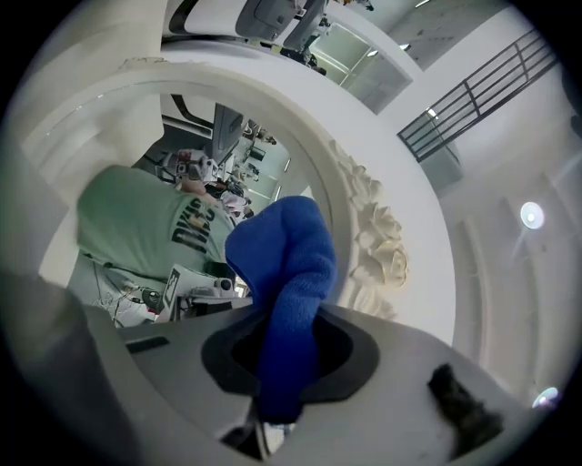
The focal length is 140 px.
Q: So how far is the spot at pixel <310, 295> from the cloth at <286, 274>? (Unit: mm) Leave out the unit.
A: 24
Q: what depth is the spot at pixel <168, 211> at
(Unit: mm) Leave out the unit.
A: 392
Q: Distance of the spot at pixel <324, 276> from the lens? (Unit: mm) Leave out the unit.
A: 94
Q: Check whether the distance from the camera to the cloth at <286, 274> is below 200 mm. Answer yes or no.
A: Yes.
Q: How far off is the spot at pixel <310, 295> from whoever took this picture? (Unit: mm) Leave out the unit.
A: 85
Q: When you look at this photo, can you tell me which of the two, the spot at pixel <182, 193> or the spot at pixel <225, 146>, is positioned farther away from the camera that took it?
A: spot at pixel <225, 146>
